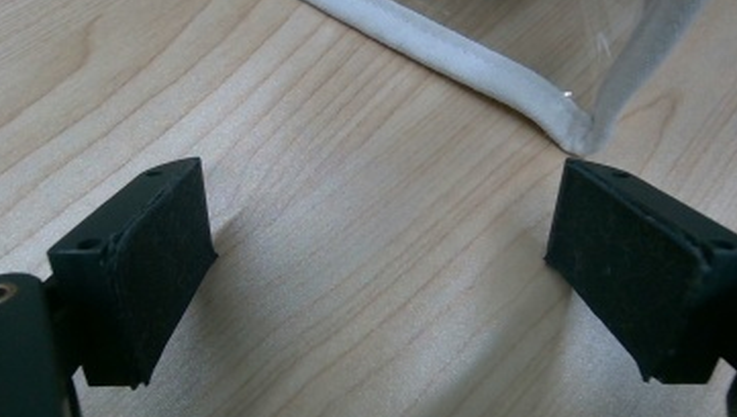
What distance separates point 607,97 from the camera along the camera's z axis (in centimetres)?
11.4

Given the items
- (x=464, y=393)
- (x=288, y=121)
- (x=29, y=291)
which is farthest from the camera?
(x=288, y=121)

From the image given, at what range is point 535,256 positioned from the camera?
0.108 meters

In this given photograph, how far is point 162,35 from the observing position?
0.414 feet

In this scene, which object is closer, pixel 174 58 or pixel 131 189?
pixel 131 189

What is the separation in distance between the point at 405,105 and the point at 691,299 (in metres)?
0.079

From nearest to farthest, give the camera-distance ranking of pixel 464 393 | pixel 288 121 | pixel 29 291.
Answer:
pixel 29 291, pixel 464 393, pixel 288 121

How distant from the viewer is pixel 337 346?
0.098 m

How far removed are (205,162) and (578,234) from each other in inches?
3.48

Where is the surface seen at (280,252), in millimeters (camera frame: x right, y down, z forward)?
(-21, 10, 105)

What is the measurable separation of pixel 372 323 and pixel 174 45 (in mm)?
96

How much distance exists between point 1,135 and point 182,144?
0.157 feet

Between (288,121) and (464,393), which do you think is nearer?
(464,393)

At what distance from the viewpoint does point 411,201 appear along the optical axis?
0.111 m

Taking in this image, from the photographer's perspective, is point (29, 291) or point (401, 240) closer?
point (29, 291)

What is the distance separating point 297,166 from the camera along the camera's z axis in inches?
4.46

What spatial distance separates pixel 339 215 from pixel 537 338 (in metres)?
0.053

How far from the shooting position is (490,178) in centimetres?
11.5

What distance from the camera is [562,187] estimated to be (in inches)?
3.70

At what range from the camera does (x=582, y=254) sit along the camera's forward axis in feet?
0.291

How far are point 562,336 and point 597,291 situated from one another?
2.0cm

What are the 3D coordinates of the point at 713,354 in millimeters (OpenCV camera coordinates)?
(53, 23, 70)

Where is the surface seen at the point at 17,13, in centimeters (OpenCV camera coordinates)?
(-10.5, -5.8, 12.7)
